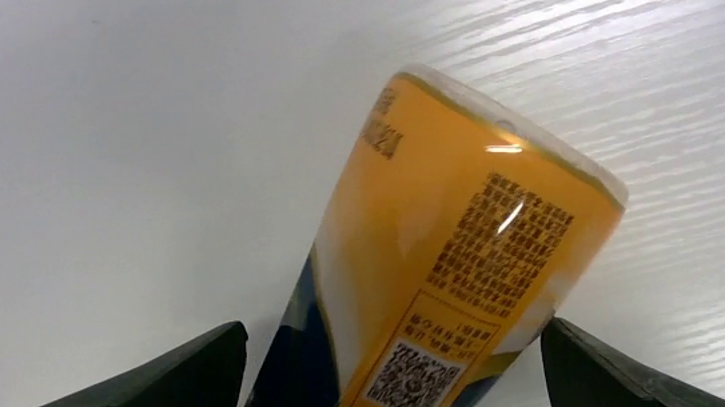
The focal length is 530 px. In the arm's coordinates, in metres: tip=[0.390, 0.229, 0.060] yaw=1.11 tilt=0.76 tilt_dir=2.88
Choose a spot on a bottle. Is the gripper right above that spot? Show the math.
Bottle: pixel (441, 290)
Going straight down, the gripper lands at: (392, 333)
Error right in the picture: about 0.019 m
Error up in the picture: about 0.021 m
Picture right, in the arm's axes = (cos(yaw), sin(yaw)) = (cos(1.11), sin(1.11)) = (0.445, 0.896)
Picture up, in the arm's axes = (-sin(yaw), cos(yaw)) = (-0.896, 0.445)
Move = error right * picture right + error up * picture up = 0.019 * (0.445, 0.896) + 0.021 * (-0.896, 0.445) = (-0.010, 0.026) m
New position = tip + move = (0.390, 0.229) + (-0.010, 0.026) = (0.380, 0.255) m
Distance to move = sqrt((-0.010)^2 + 0.026^2) = 0.028 m
Lined up (within 0.02 m)? 0.028 >= 0.02, so no
